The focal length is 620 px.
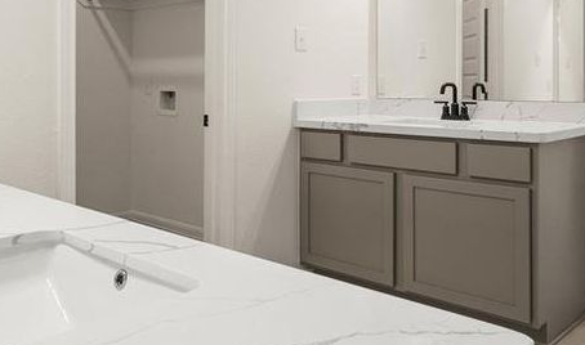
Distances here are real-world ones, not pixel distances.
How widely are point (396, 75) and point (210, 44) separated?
1094 millimetres

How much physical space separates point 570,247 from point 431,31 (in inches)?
53.2

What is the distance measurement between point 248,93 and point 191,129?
1.19 metres

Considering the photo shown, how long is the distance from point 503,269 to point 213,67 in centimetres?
153

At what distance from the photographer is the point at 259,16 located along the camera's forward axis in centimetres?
292

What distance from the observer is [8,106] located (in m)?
2.19

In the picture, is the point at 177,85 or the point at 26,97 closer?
the point at 26,97

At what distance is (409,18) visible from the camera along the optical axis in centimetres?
331

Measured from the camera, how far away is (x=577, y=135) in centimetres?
248

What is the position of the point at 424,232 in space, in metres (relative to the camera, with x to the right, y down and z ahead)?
(0.58, 0.26, 2.69)

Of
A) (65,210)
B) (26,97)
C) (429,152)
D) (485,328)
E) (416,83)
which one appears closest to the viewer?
(485,328)

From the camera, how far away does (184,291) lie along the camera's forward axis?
87cm

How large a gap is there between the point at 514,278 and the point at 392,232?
0.62 meters

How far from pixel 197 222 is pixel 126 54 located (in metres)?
1.32

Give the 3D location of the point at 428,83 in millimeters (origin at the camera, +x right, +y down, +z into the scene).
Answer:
(740, -486, 3263)

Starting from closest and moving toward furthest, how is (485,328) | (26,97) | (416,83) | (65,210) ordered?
(485,328) → (65,210) → (26,97) → (416,83)

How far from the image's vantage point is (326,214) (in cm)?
313

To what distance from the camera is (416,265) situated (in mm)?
2744

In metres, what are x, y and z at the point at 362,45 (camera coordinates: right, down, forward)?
(0.40, -0.72, 3.45)

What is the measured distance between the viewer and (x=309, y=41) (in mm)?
3169

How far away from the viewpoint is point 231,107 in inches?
113

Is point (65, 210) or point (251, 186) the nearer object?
point (65, 210)

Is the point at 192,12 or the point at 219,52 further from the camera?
the point at 192,12
